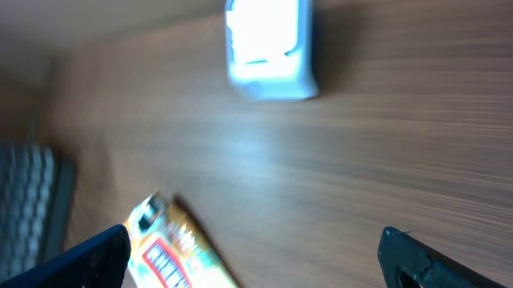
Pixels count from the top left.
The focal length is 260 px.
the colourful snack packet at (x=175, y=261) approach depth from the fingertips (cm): 18
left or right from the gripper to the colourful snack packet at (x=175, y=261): left
